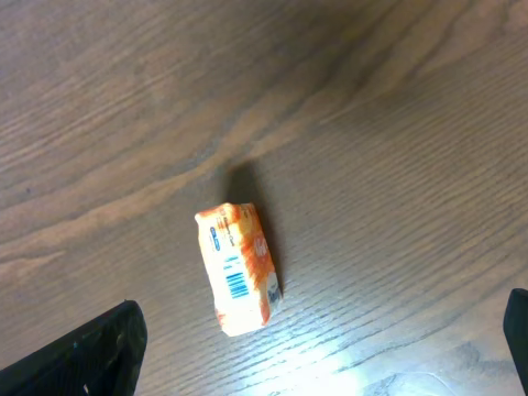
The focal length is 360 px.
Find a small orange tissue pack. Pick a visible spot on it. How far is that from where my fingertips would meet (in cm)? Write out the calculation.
Where the fingertips would meet: at (316, 327), depth ~ 9.5 cm
Small orange tissue pack: at (240, 268), depth ~ 20.5 cm
Ahead = object depth - fingertip depth = 20.5 - 9.5 = 11.0 cm
Right of the fingertips ~ -4.4 cm
Down from the fingertips ~ 0.7 cm
Total distance = sqrt(ahead**2 + right**2 + down**2) = sqrt(11.0**2 + (-4.4)**2 + 0.7**2) = 11.9 cm
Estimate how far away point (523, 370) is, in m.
0.088
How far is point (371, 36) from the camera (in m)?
0.255
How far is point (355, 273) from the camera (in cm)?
25.2
